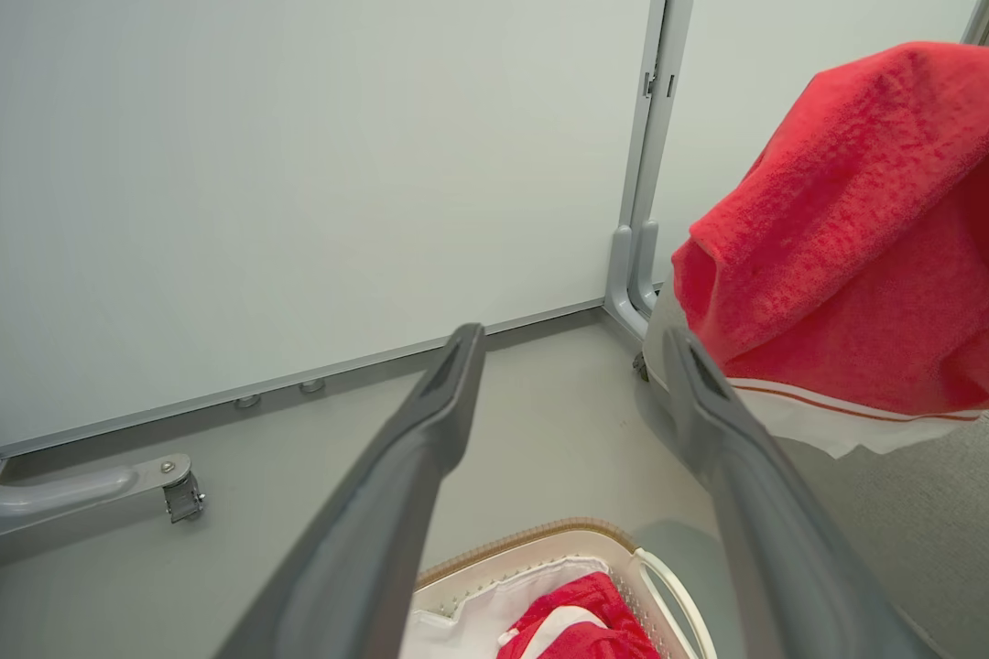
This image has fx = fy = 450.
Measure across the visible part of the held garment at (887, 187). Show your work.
Real size ≈ 18.9 cm
Edges: (857, 417), (906, 44)
Apparent size = sqrt((906 - 857)^2 + (417 - 44)^2) = 376 px
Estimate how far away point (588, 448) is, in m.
0.70
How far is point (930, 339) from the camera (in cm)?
22.3
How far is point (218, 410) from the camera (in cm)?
69.5
